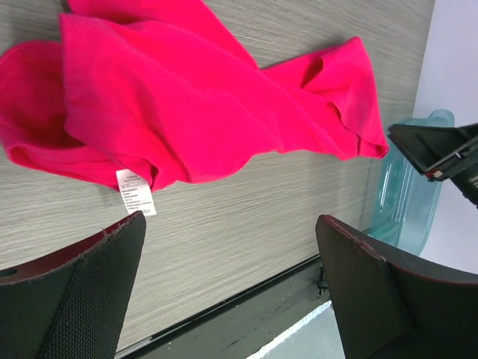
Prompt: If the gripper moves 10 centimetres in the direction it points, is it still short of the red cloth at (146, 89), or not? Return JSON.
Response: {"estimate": false}

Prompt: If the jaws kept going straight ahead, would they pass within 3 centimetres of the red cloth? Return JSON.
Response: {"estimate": false}

